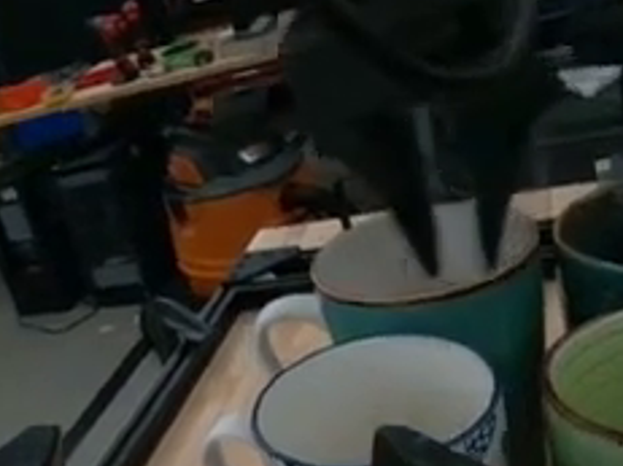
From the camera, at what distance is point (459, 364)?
1.018 feet

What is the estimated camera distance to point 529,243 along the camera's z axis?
0.362m

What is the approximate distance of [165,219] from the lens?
292.3cm

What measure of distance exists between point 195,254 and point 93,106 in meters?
0.663

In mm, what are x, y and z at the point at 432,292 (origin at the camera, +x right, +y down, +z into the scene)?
(44, 23, 345)

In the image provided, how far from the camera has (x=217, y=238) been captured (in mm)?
2564

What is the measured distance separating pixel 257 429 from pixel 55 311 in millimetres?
2833

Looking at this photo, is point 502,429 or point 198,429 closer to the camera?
point 502,429

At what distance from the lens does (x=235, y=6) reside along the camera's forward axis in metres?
3.227

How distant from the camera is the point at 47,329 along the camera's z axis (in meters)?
2.882

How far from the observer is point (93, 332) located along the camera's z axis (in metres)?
2.783

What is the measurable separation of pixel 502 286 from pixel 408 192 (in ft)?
0.170

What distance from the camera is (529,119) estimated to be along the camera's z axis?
0.355 m

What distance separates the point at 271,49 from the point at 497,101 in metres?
2.412

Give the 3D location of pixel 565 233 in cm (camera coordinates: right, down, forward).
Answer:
(10.2, 0.1, 38.6)

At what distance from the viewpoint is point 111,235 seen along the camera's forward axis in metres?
2.831

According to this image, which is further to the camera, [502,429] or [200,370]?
[200,370]

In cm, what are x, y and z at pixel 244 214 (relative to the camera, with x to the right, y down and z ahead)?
(-20.2, -5.2, 254.7)

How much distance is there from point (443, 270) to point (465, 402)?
3.11 inches

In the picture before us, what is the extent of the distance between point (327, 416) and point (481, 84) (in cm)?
13.4
